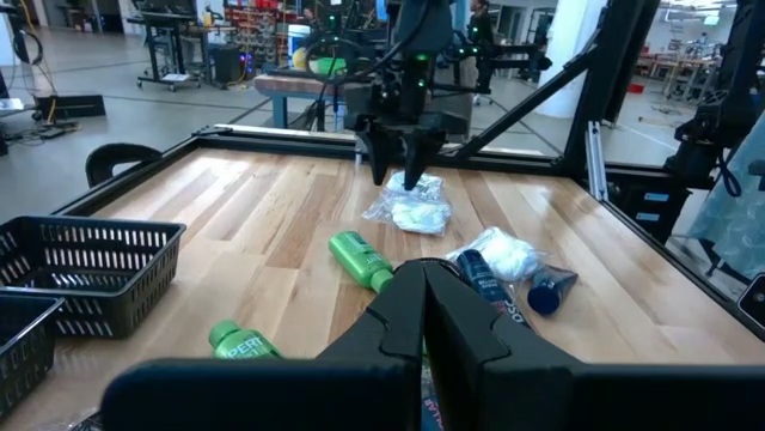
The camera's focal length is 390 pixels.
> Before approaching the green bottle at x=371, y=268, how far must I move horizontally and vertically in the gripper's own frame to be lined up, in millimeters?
The sideways and vertical offset from the gripper's axis to the green bottle at x=371, y=268 is 25 millimeters left and 119 millimeters down.
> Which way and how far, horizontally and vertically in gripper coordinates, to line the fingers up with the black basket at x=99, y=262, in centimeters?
Move the gripper 28.7 centimeters left and 11.1 centimeters down.
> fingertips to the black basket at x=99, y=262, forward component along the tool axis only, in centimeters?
Something like 23.7 centimeters.
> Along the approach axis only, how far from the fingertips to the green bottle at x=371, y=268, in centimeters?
Around 24.3 centimeters forward.
